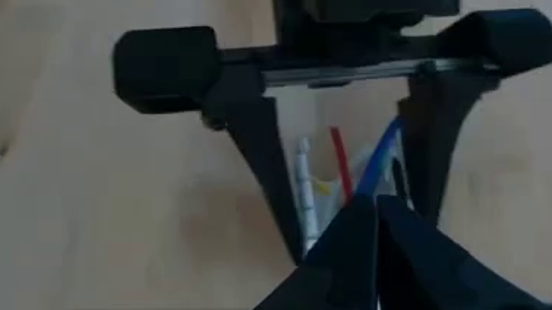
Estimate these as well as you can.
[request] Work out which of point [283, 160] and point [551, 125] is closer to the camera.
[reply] point [283, 160]
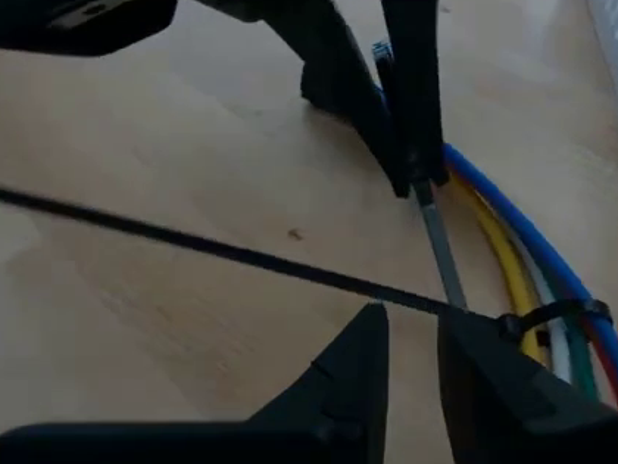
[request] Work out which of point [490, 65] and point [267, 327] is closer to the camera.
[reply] point [267, 327]
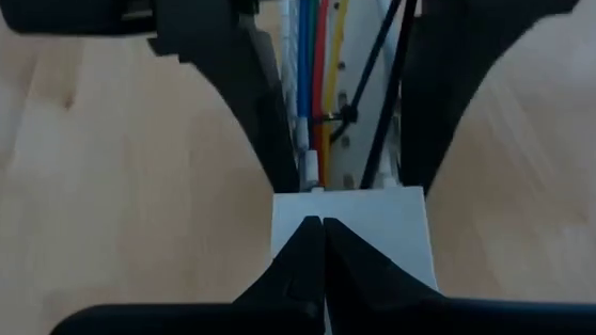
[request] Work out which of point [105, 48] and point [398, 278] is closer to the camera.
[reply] point [398, 278]
